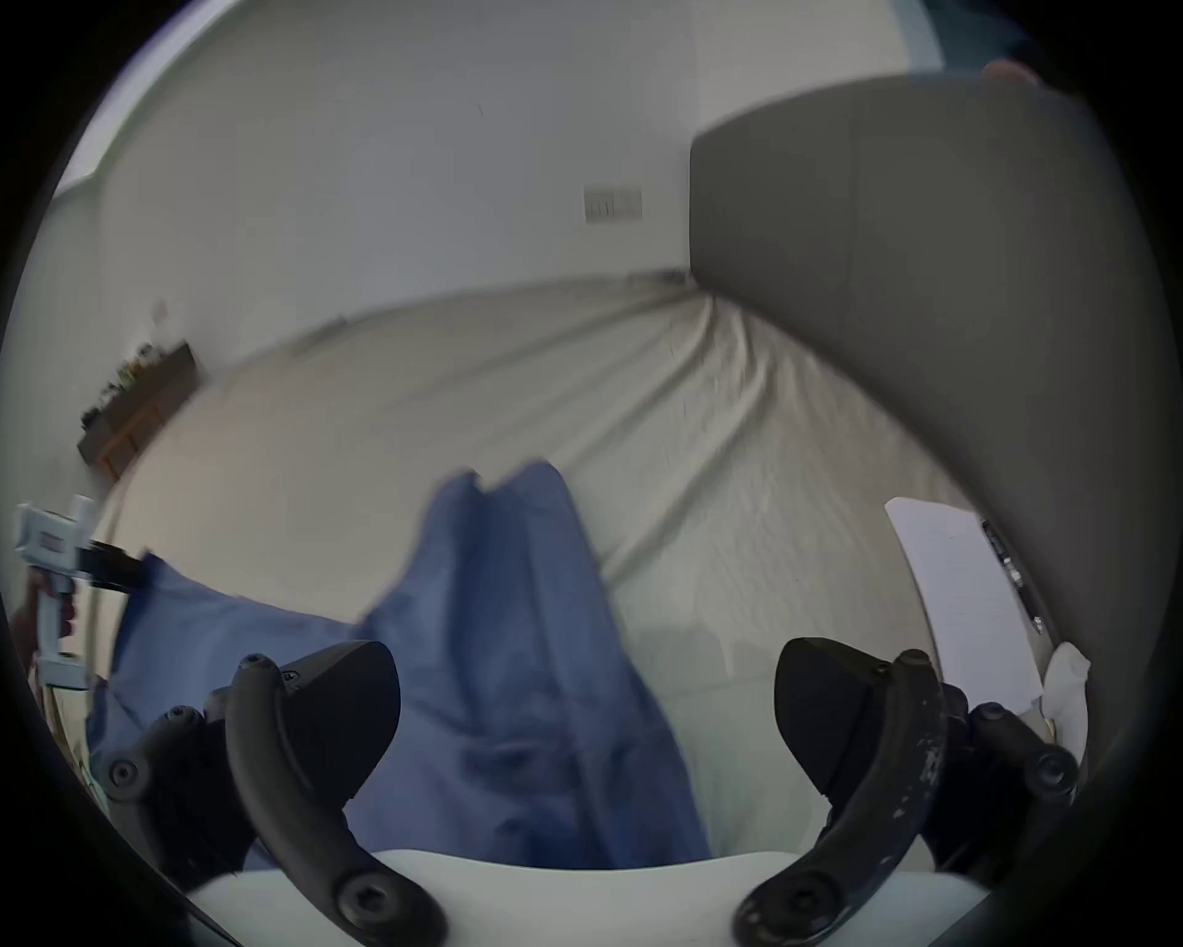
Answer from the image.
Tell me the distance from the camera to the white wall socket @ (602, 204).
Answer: 877 millimeters
